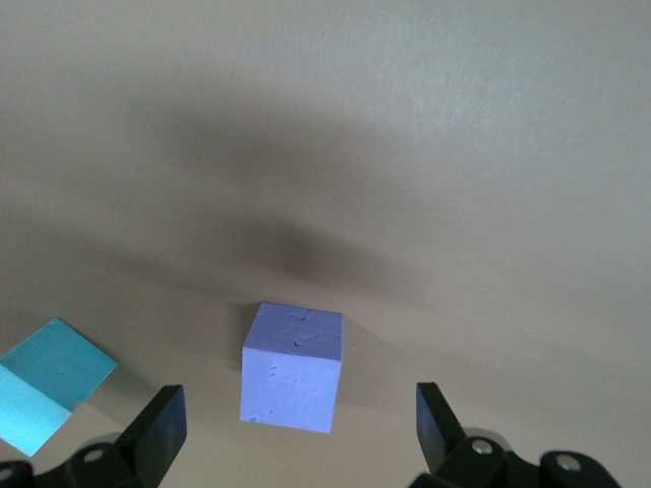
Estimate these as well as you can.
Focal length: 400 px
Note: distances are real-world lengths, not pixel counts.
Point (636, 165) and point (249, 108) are ten inches apart.
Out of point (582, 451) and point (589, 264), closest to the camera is point (589, 264).
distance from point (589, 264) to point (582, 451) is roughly seven inches
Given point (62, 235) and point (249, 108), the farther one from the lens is point (62, 235).
